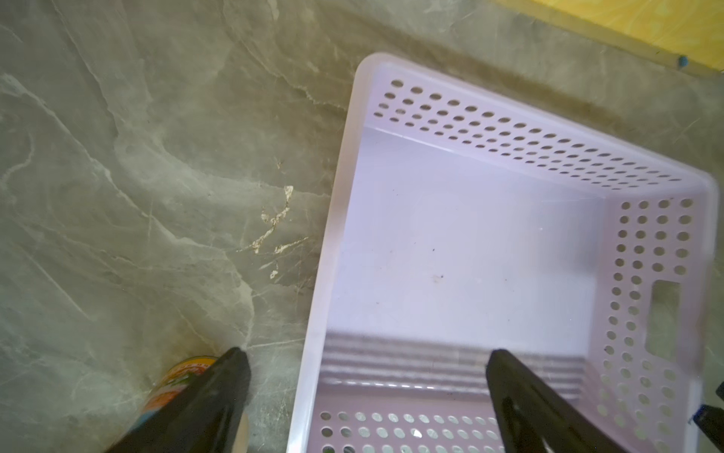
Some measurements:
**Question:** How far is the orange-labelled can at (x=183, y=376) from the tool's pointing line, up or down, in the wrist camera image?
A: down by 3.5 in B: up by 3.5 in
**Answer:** A

